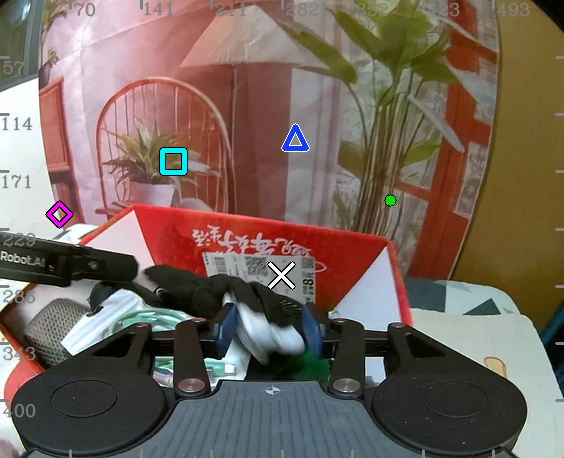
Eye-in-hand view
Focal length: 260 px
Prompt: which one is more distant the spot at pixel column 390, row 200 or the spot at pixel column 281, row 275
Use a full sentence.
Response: From the camera's viewpoint, the farther of the spot at pixel column 390, row 200 and the spot at pixel column 281, row 275 is the spot at pixel column 390, row 200.

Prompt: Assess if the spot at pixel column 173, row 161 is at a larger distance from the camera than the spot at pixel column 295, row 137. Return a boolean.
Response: True

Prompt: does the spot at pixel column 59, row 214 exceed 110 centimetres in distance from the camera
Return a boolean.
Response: False

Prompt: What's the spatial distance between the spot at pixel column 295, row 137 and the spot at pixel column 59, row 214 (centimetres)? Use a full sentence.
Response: The straight-line distance between the spot at pixel column 295, row 137 and the spot at pixel column 59, row 214 is 87.5 centimetres.

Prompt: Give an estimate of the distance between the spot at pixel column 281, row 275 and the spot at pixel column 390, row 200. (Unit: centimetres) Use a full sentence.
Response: From the spot at pixel column 281, row 275 to the spot at pixel column 390, row 200 it is 30.1 centimetres.

